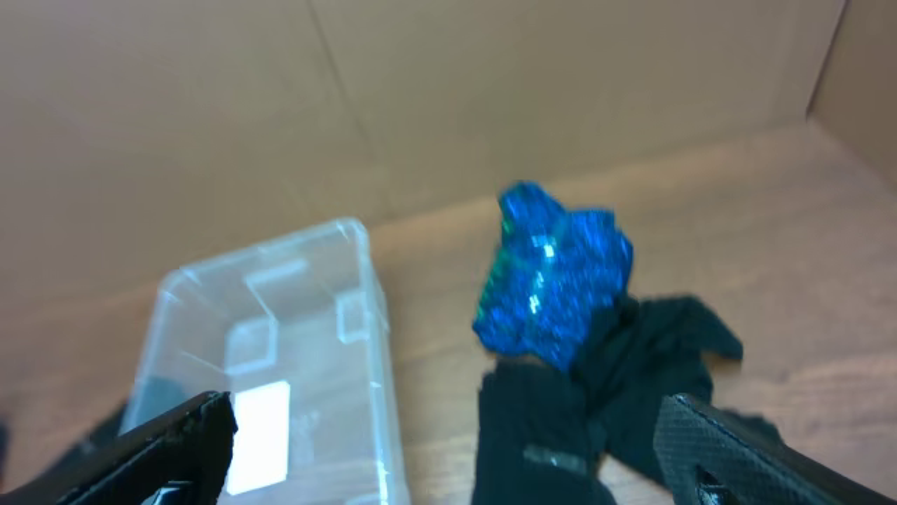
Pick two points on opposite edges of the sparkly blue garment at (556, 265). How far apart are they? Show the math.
Physical size ≈ 19.3 cm
Endpoints: (533, 354), (570, 212)
Size in pixels = sqrt((570 - 533)^2 + (354 - 212)^2) = 147 px
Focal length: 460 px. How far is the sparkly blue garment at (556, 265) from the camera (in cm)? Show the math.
Distance = focal length * physical size / size in pixels = 460 * 19.3 / 147 = 60.4 cm
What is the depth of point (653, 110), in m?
0.675
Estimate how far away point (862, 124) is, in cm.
62.1
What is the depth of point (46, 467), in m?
0.619
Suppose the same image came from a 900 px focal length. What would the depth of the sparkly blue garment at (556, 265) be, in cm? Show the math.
Distance = focal length * physical size / size in pixels = 900 * 19.3 / 147 = 118.2 cm
